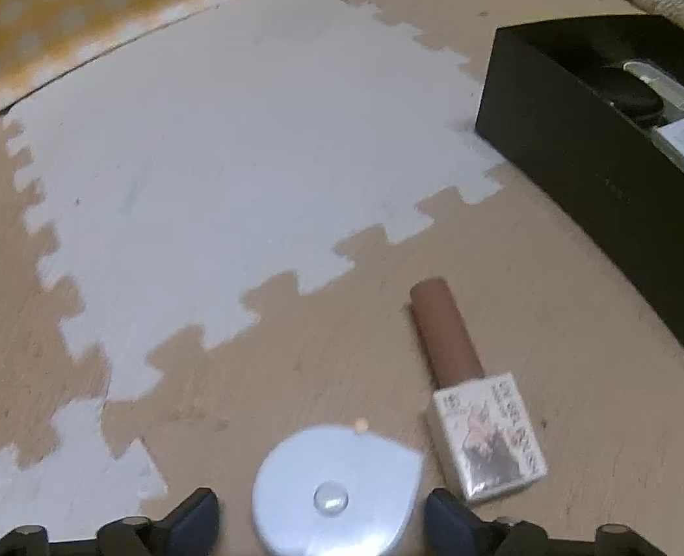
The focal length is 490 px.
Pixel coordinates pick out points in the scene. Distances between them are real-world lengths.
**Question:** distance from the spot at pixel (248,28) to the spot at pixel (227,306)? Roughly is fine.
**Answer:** Straight line: 10 in.

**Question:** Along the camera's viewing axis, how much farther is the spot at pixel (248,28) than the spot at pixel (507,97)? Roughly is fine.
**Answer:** Roughly 5 in farther from the camera.

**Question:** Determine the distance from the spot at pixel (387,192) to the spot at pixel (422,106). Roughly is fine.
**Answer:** The distance is about 3 in.

